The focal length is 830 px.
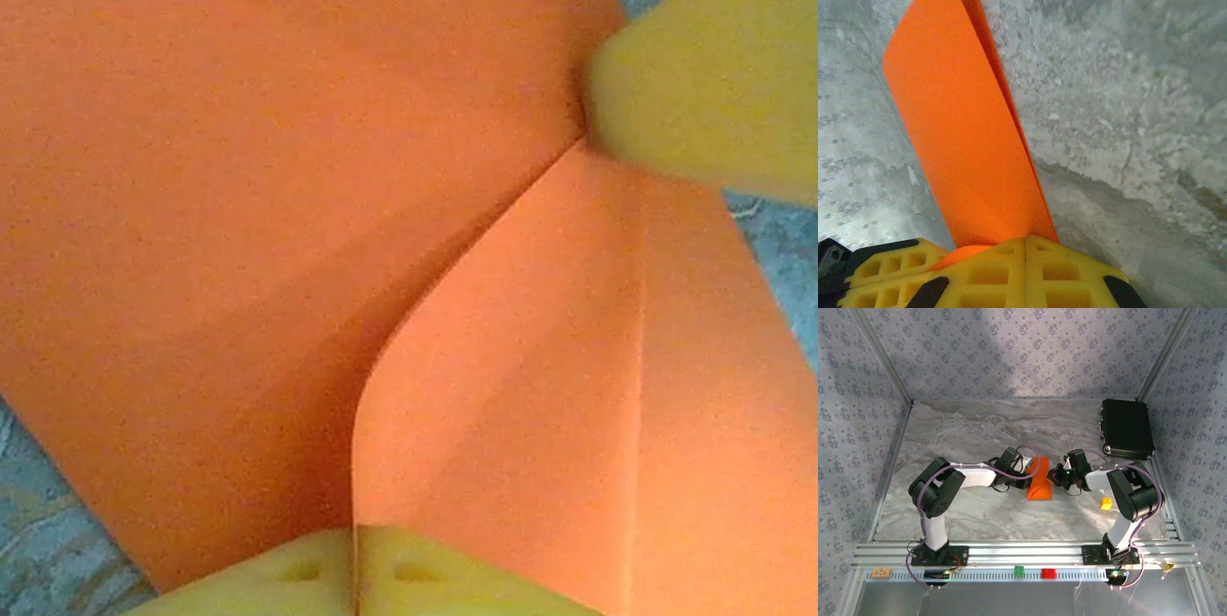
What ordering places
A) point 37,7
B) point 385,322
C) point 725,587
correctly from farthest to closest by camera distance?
1. point 725,587
2. point 385,322
3. point 37,7

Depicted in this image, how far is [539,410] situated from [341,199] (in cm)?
3.8

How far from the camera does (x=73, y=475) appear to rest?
0.266ft

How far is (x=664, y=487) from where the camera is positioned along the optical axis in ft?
0.405

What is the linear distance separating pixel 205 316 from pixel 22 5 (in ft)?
0.121

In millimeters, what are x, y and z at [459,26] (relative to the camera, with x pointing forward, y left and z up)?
(106, -6, 36)

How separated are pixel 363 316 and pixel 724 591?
2.91 inches

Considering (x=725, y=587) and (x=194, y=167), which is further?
(x=725, y=587)

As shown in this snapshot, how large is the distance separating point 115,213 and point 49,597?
0.127 feet

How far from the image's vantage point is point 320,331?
95mm

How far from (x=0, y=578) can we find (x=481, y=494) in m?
0.055

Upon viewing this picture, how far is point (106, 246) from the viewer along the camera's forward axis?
0.272 ft

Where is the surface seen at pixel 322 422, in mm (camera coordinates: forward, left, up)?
(95, 10, -13)

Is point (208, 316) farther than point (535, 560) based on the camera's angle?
No

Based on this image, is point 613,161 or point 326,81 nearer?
point 326,81

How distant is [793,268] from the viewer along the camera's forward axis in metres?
0.141

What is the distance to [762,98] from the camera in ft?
0.308

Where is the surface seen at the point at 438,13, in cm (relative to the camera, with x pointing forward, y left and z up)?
(10.5, -0.4, 3.8)

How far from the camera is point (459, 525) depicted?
10.3 cm

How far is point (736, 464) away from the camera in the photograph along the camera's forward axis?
0.432 feet

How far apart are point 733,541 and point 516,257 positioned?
0.059m

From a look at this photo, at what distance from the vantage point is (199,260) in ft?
0.289

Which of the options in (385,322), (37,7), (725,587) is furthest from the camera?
(725,587)
